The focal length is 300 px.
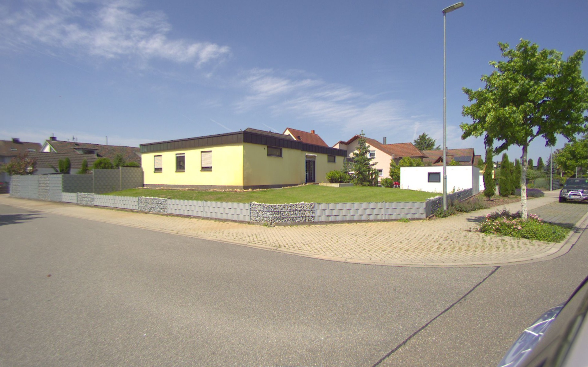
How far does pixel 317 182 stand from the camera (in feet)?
80.5

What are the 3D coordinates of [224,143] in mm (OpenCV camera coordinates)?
(-4232, -2271, 19611)

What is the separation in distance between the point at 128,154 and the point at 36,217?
44090 mm

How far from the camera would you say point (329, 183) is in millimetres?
22745

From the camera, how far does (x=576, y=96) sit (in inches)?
338

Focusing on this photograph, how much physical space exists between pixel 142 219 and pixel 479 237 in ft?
39.4

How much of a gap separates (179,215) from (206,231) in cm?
389

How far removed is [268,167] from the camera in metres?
20.6

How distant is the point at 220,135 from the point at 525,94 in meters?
15.7

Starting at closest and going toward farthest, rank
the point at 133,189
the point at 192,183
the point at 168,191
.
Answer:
1. the point at 168,191
2. the point at 192,183
3. the point at 133,189

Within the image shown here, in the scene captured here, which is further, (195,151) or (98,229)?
(195,151)

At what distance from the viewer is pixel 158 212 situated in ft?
45.6

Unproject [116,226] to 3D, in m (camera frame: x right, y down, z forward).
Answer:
(-6.29, 1.63, 11.02)

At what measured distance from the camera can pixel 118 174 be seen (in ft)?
78.7

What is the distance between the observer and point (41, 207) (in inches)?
745

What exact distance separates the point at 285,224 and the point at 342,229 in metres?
1.91

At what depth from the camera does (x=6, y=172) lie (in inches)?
1114

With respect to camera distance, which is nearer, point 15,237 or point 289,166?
point 15,237

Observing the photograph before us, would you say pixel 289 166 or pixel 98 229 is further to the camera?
pixel 289 166

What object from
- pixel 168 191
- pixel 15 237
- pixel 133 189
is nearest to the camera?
pixel 15 237

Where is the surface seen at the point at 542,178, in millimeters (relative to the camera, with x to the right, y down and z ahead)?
(33889, -213, 40793)

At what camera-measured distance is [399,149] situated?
54.5 meters

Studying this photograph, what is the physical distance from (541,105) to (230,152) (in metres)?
15.2
